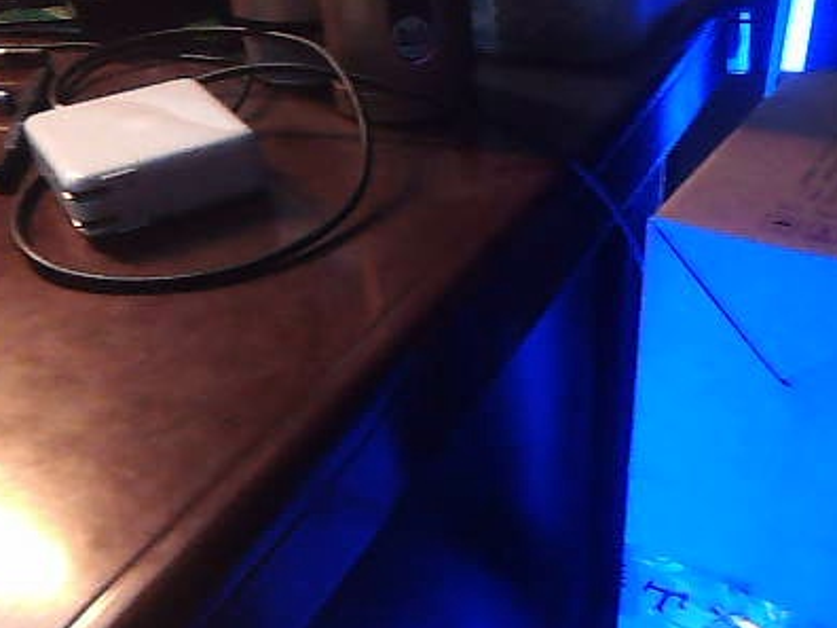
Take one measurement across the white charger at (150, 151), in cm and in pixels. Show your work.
Actual size ≈ 8.0 cm
Opposite edges: (49, 183), (243, 123)
Apparent size = √((243 - 49)² + (183 - 123)²) = 203 px
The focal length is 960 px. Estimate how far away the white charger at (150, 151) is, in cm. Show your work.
Distance = focal length × actual size / apparent size = 960 × 8.0 / 203 = 37.8 cm
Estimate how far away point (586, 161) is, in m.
0.451
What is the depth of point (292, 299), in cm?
35.2
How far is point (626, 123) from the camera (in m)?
0.492
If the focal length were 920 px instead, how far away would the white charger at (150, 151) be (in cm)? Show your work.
Distance = focal length × actual size / apparent size = 920 × 8.0 / 203 = 36.3 cm
